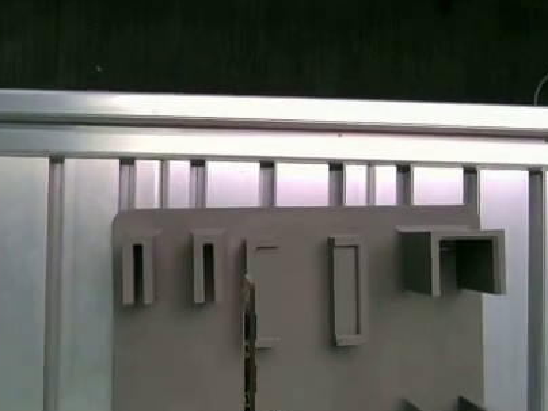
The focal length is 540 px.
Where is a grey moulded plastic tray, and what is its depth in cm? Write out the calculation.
Location: (369, 303)
Edge pixels: (113, 361), (481, 359)
Apparent size = sqrt((481 - 113)**2 + (361 - 359)**2) = 368 px
Physical size ~ 20.6 cm
Distance = focal length * physical size / apparent size = 540 * 20.6 / 368 = 30.2 cm
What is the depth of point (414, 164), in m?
0.310
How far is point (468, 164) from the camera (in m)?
0.310
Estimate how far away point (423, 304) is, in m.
0.300
